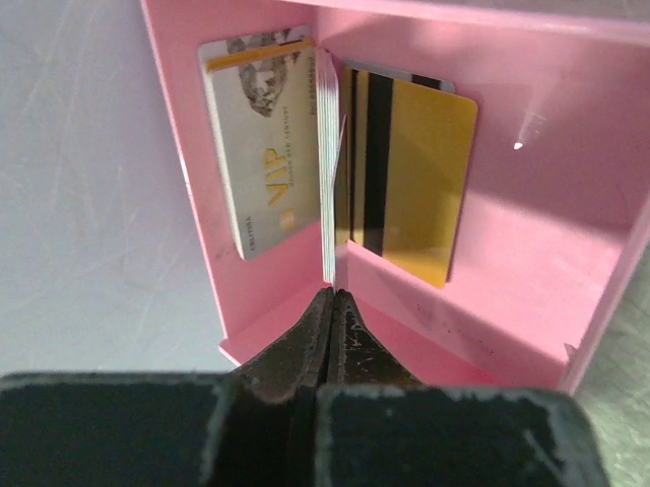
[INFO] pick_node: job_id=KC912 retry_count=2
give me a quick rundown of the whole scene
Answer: A dark gripper is reaching into a pink open box that holds several plastic cards. A pale card with VIP printed on it is on the left, a gold card with a black stripe is on the right, and more cards stand on edge between them. The box sits on a grey surface.
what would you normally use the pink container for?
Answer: Storing small items
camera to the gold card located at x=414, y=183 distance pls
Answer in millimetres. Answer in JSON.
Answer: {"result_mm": 185}
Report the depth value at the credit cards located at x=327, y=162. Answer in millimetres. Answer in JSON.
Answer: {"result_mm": 203}
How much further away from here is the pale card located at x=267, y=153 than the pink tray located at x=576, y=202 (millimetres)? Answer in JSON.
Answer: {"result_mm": 46}
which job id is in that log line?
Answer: The job id is KC912.
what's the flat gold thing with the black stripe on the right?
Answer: A magnetic stripe card
